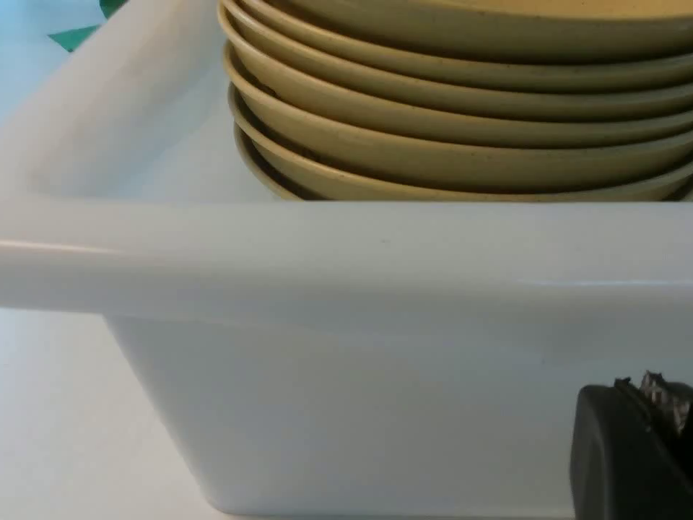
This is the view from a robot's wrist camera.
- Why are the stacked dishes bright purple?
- The stacked dishes aren't purple; they are a tan or mustard-yellow colour.
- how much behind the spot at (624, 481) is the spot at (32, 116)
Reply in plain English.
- About 10.4 centimeters.
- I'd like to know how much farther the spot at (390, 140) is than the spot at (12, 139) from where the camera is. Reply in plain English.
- Roughly 3.3 centimeters farther from the camera.
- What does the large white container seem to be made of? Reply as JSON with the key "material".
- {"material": "plastic"}
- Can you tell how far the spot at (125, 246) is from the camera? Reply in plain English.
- Roughly 13.2 centimeters from the viewpoint.
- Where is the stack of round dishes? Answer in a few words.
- Inside the white tub
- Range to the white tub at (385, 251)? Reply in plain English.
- The white tub at (385, 251) sits about 12.8 centimeters away.
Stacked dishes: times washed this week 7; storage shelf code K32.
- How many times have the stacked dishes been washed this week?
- The stacked dishes have been washed 7 times this week.
